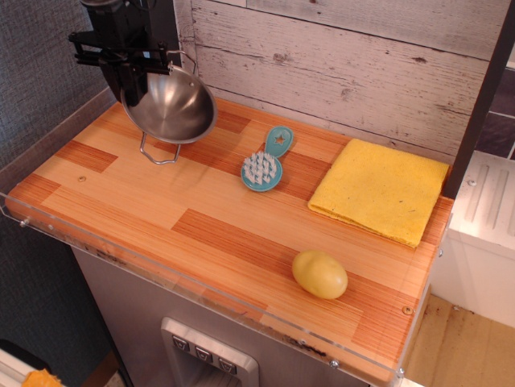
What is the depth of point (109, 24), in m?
0.434
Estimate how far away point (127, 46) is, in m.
0.450
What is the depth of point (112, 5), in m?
0.417
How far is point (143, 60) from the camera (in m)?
0.465
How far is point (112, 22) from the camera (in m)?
0.431
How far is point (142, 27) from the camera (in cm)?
47.0
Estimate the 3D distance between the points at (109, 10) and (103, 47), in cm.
4.1
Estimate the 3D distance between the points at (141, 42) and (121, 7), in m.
0.035
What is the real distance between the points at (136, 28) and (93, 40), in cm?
4.2
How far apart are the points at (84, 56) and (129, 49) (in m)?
0.061
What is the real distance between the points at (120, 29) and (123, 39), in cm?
1.0
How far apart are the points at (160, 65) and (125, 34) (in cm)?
4.1
